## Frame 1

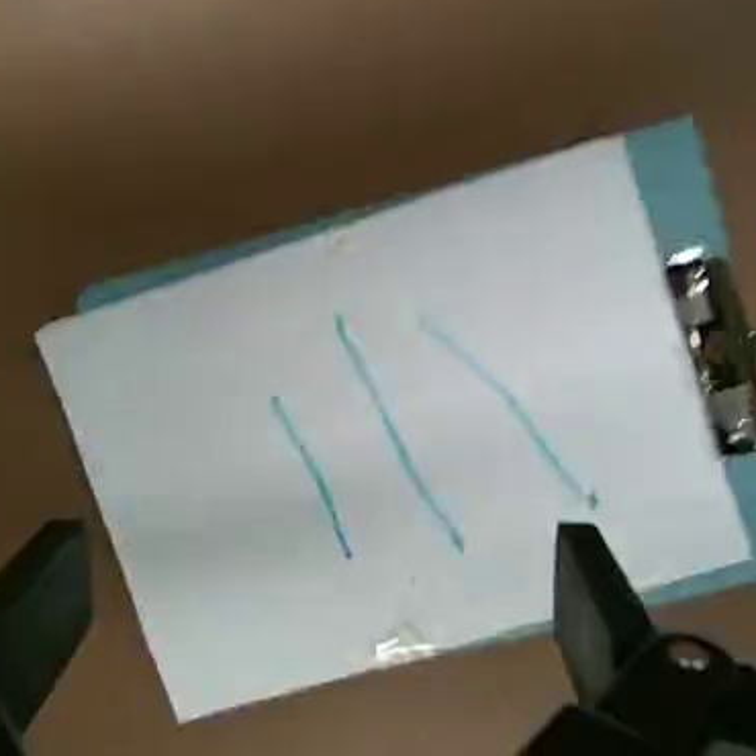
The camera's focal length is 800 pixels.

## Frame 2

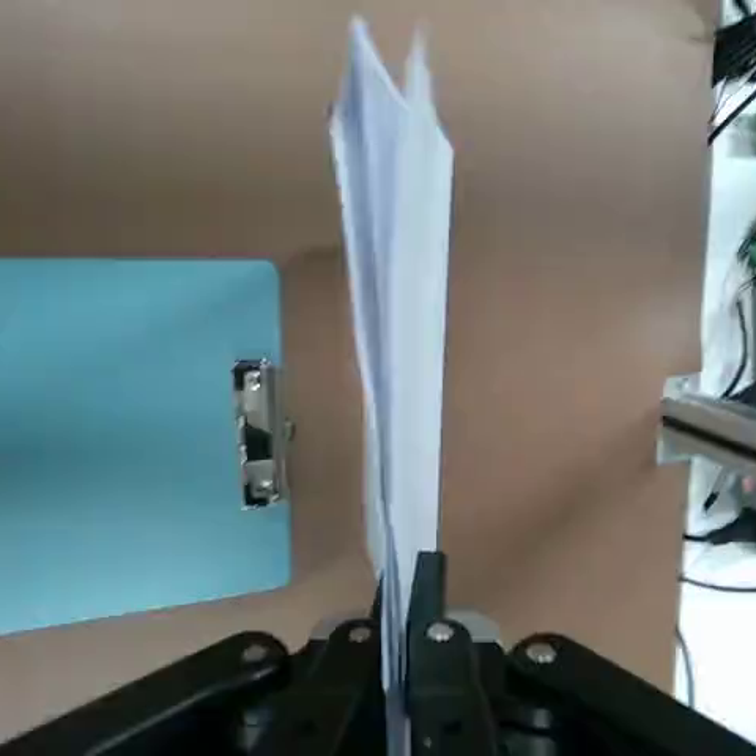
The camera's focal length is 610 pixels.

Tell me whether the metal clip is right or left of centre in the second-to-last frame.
right

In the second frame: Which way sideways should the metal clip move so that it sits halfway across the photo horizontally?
right

